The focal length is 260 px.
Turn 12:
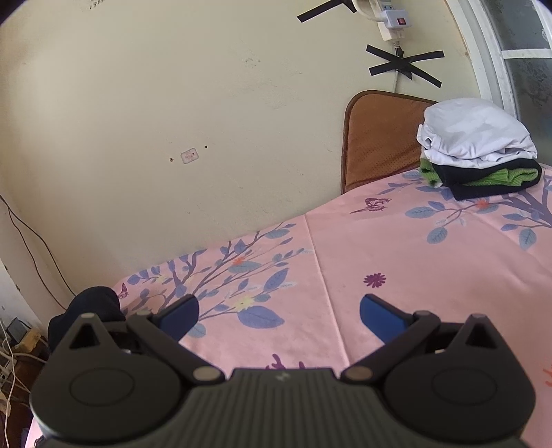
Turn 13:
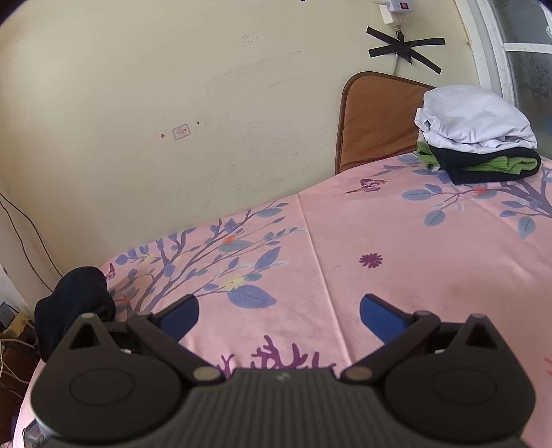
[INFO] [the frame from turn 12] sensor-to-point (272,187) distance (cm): 52.8
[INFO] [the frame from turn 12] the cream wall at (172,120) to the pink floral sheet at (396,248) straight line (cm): 46.9
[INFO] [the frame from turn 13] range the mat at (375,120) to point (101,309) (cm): 60.8
